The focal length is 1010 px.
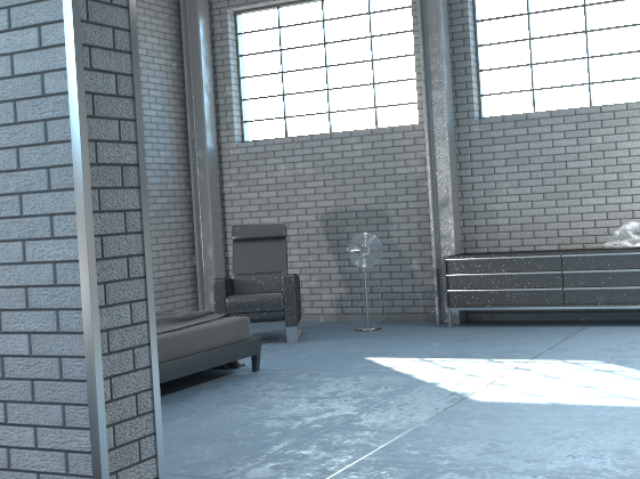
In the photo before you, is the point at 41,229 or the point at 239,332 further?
the point at 239,332

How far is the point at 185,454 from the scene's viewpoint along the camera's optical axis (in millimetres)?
5151

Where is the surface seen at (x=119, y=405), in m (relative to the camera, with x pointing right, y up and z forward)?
(-0.61, -0.51, 3.11)

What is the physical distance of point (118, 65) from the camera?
317 centimetres

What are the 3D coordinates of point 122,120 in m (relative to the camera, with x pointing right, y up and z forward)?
(-0.62, 0.38, 3.18)

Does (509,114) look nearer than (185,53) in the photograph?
Yes

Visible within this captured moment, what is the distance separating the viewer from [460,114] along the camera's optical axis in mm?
10077

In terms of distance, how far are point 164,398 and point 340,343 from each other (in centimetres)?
253

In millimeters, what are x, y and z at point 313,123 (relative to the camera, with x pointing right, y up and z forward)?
(-75, 1270, 11060)

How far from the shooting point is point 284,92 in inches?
441

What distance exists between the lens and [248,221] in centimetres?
1127

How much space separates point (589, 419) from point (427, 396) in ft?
3.91

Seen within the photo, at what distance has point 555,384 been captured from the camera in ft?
21.1

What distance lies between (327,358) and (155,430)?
494cm

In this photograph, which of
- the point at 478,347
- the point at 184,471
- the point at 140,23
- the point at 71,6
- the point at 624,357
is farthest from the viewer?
the point at 140,23

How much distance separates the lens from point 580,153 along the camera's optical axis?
9552 millimetres

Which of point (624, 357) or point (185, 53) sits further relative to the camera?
point (185, 53)

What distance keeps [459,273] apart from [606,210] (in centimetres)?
149

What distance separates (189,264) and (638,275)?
4886 millimetres

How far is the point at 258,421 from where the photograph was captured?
5857mm

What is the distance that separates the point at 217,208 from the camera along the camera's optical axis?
443 inches

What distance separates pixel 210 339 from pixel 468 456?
113 inches

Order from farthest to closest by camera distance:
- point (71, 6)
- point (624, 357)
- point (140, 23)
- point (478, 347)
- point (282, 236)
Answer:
1. point (140, 23)
2. point (282, 236)
3. point (478, 347)
4. point (624, 357)
5. point (71, 6)
